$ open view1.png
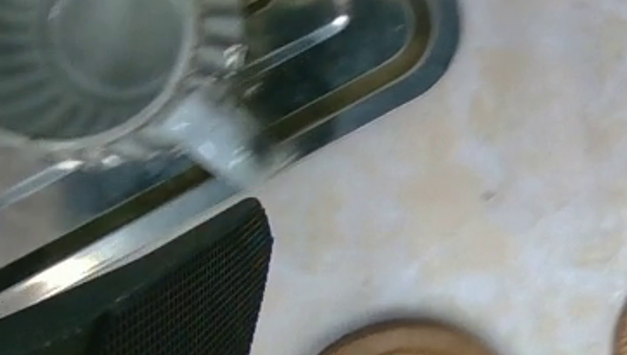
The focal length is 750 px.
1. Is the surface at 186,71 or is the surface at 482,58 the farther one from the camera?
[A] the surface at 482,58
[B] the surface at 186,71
[A] the surface at 482,58
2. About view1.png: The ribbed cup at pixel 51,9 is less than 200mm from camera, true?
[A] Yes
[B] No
[B] No
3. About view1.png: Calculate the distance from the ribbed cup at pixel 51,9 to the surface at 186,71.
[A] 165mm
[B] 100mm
[B] 100mm
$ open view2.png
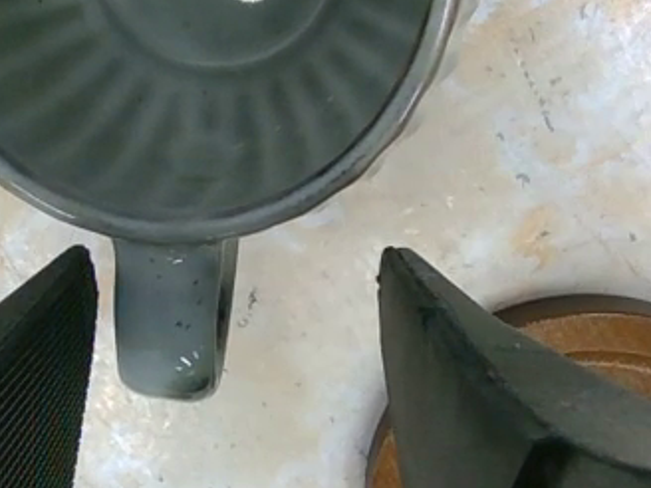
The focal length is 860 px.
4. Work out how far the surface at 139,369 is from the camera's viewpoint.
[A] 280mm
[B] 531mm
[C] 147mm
[C] 147mm
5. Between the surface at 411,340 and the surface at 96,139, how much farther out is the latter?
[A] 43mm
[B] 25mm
[B] 25mm
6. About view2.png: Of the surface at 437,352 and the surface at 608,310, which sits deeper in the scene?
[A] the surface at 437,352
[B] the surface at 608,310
[B] the surface at 608,310
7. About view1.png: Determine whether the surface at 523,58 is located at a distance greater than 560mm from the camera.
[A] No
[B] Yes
[A] No
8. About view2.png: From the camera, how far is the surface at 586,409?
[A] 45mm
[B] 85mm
[B] 85mm
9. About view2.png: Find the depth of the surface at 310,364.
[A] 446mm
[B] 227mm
[B] 227mm
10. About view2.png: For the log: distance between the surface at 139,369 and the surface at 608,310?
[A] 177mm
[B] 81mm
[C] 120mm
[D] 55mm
[C] 120mm
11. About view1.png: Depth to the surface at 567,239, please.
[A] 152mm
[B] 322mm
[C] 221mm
[B] 322mm
